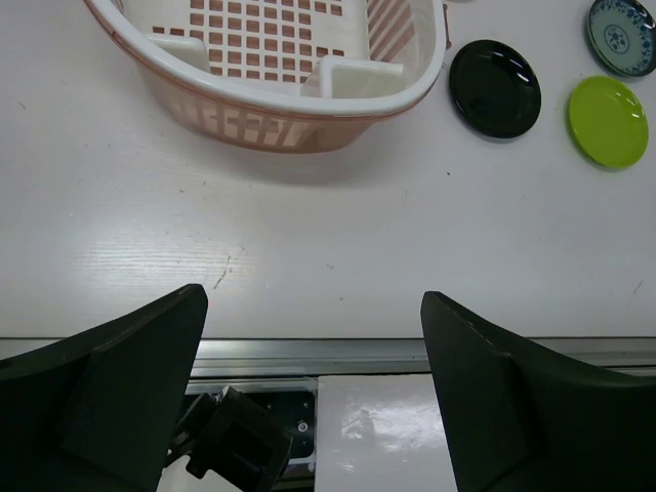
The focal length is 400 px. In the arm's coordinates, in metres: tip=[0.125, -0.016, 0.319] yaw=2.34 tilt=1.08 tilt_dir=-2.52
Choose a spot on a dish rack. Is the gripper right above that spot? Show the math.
Dish rack: pixel (279, 76)
Spot straight below the gripper: (247, 312)
Offset right in the image ≈ 0.024 m
Offset up in the image ≈ 0.284 m
Image right, in the arm's axes = (cos(yaw), sin(yaw)) = (cos(2.34), sin(2.34)) = (-0.696, 0.718)
Image up, in the arm's axes = (-sin(yaw), cos(yaw)) = (-0.718, -0.696)
Move = offset right × image right + offset up × image up = 0.024 × (-0.696, 0.718) + 0.284 × (-0.718, -0.696) = (-0.221, -0.180) m
Goal = tip + move = (0.125, -0.016) + (-0.221, -0.180) = (-0.096, -0.196) m
Distance to move = √((-0.221)² + (-0.180)²) = 0.285 m
Lined up (within 0.02 m)? 0.285 ≥ 0.02, so no
